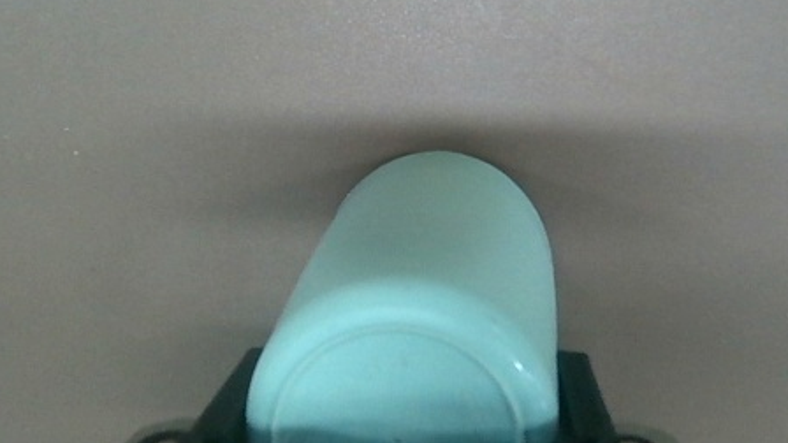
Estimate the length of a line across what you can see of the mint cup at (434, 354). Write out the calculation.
Physical size ≈ 5.3 cm
Endpoints: (262, 354), (554, 354)
Size in pixels = 554 - 262 = 292 px
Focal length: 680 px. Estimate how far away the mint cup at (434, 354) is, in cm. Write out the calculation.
Depth = focal length × physical size / size in pixels = 680 × 5.3 / 292 = 12.3 cm
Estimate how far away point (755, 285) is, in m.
0.197
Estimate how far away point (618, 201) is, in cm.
19.6
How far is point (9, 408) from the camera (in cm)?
20.9
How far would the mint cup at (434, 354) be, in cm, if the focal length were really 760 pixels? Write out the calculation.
Depth = focal length × physical size / size in pixels = 760 × 5.3 / 292 = 13.8 cm
